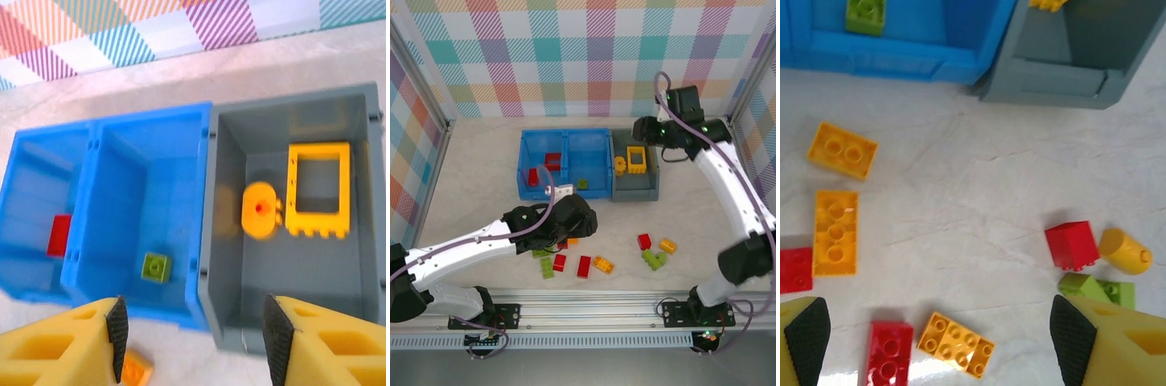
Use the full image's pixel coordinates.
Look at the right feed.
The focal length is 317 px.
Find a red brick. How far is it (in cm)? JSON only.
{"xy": [885, 358], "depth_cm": 23.6}
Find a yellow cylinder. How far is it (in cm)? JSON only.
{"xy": [1125, 250], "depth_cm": 32.0}
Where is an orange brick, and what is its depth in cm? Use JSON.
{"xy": [956, 344], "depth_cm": 25.6}
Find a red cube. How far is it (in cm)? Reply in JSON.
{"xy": [1072, 244], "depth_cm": 29.6}
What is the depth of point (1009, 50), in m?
0.250
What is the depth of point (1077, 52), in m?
0.356
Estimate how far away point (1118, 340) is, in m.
0.063
